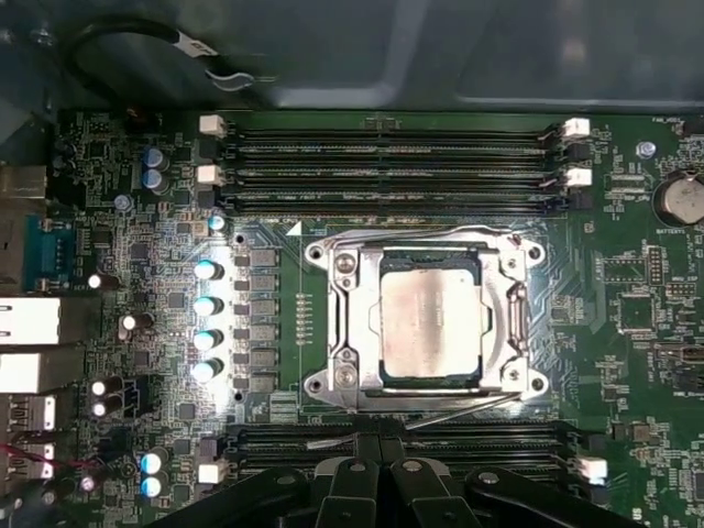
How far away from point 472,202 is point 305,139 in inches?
3.05

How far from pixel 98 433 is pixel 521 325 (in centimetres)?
18.4

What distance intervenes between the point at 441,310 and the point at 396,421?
0.167 ft

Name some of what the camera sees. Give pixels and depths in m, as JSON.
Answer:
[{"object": "motherboard", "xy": [616, 319], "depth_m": 0.190}, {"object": "cpu", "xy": [431, 326], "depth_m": 0.180}]

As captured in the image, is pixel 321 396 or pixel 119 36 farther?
pixel 321 396

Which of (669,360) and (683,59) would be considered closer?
(683,59)

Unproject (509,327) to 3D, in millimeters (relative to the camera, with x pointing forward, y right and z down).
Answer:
(183, 67, 24)

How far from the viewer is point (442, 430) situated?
0.183 meters

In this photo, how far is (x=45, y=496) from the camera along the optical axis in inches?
6.60

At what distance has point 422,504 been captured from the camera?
91 mm

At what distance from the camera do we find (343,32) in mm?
143

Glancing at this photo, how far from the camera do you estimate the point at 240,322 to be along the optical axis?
185 millimetres

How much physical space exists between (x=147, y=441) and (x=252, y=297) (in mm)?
75

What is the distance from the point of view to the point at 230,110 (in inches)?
7.52

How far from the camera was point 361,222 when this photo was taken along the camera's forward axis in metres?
0.189

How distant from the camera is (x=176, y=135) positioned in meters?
0.191

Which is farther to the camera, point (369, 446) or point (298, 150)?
point (298, 150)

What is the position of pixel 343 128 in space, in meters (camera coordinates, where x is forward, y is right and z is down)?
(0.192, -0.003, -0.063)
